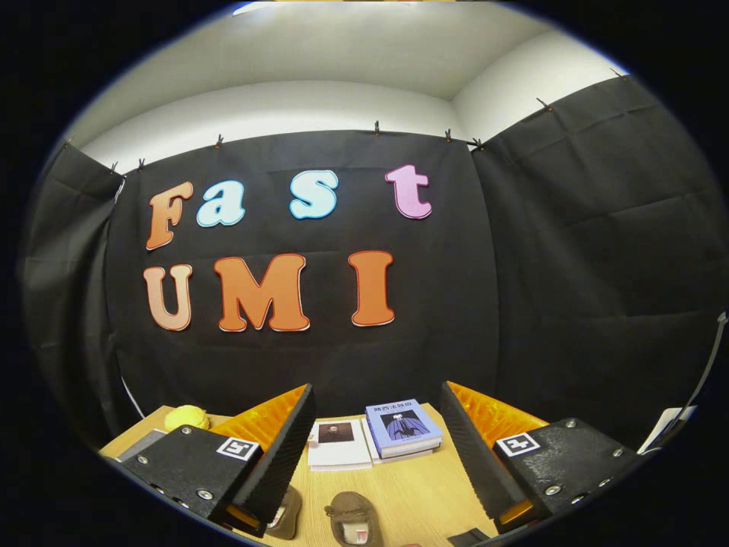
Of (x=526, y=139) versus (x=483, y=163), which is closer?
(x=526, y=139)

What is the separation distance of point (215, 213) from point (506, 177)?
127.7cm

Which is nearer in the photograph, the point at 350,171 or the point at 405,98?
the point at 350,171

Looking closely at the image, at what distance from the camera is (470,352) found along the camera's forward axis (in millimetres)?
890

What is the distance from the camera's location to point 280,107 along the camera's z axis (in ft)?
4.06

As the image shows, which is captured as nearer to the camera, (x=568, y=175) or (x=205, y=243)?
(x=568, y=175)

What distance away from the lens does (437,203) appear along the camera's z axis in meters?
0.99

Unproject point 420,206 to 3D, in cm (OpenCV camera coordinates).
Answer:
(22.6, -32.0, 97.5)

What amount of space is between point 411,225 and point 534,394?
92.7 centimetres

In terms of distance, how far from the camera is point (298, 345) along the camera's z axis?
2.743 ft

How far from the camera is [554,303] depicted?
2.249ft

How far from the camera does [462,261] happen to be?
952mm

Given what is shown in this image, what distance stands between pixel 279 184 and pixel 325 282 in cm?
50.2

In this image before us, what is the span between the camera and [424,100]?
1488 millimetres

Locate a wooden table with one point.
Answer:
[417,486]

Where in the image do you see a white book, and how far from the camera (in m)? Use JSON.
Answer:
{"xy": [337, 444], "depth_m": 0.519}

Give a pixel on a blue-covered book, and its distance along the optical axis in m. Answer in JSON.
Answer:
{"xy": [403, 425], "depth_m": 0.513}

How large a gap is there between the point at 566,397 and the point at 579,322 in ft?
1.06

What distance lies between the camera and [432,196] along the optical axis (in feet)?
3.24

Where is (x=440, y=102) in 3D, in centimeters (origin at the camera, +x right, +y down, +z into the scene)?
(59.5, -162.6, 151.2)
